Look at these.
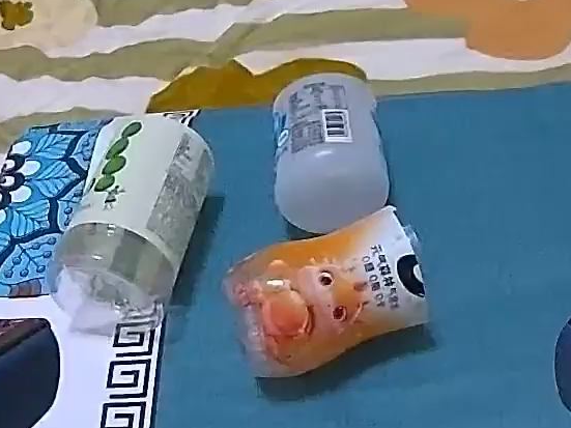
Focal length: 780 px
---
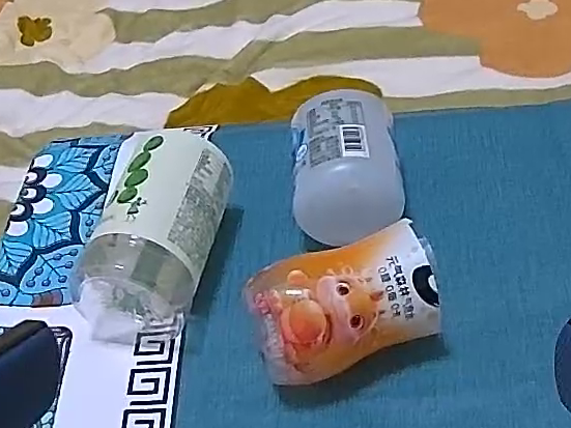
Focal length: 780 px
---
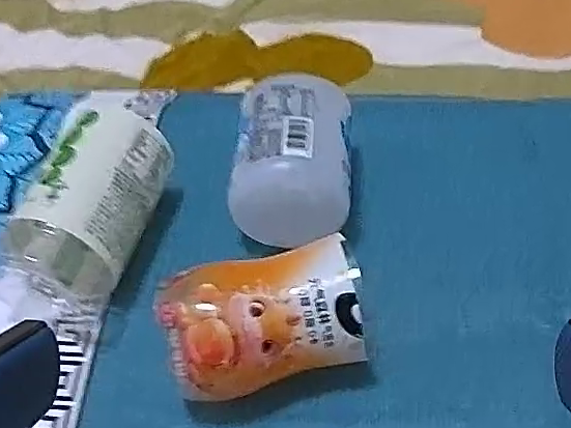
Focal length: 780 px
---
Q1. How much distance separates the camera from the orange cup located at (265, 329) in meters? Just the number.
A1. 0.31

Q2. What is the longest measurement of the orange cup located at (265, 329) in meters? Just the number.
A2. 0.08

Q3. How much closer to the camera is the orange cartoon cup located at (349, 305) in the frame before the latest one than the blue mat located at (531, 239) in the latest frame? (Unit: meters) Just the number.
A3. 0.05

